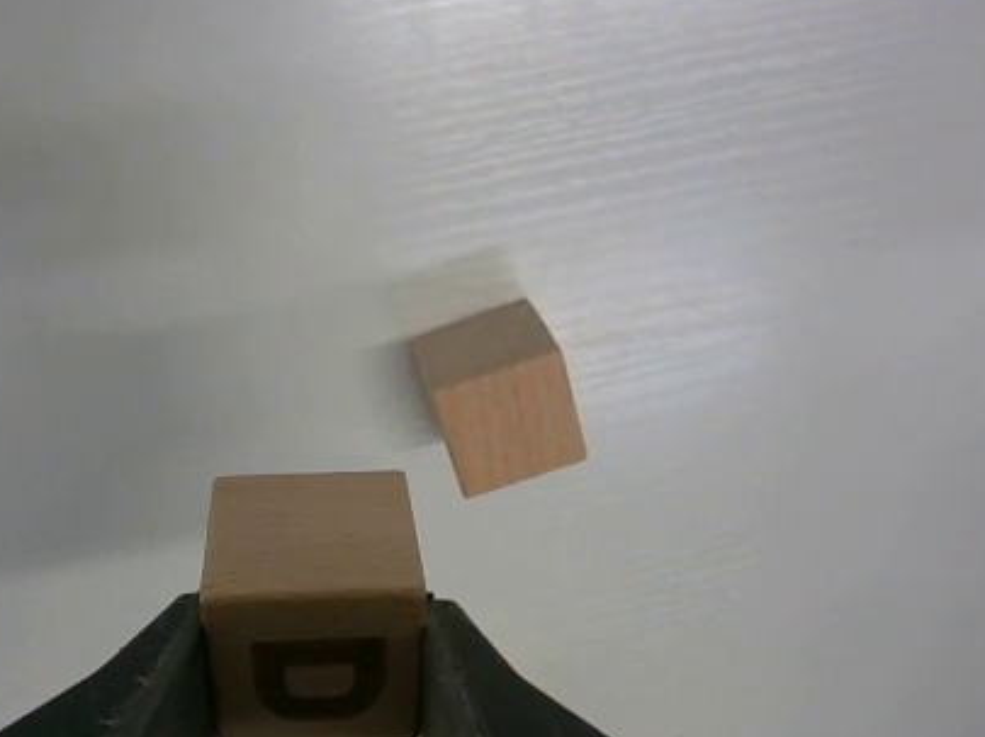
Suppose a detector swapped the horizontal pixel positions of the plain cube @ column 494, row 375 and the marked cube @ column 312, row 577, with x growing rightward. Would the x-value it gives the plain cube @ column 494, row 375 be too large or too small? -> Too small.
If the arm adds an item to the left end of the row formed by the marked cube @ column 312, row 577 and the plain cube @ column 494, row 375, which one does it go next to, the plain cube @ column 494, row 375 or the marked cube @ column 312, row 577? -> The marked cube.
Suppose we store range-from-camera for the marked cube @ column 312, row 577 and the plain cube @ column 494, row 375. Which gets the maximum of the two ranges, the plain cube @ column 494, row 375 or the marked cube @ column 312, row 577? -> The plain cube.
First claim: the marked cube @ column 312, row 577 is not nearer the camera than the plain cube @ column 494, row 375. Second claim: the plain cube @ column 494, row 375 is not nearer the camera than the marked cube @ column 312, row 577. Which is mistaken, the second claim or the first claim? -> The first claim.
Cutting away the image from the top down, is the marked cube @ column 312, row 577 gone before the plain cube @ column 494, row 375? -> No.
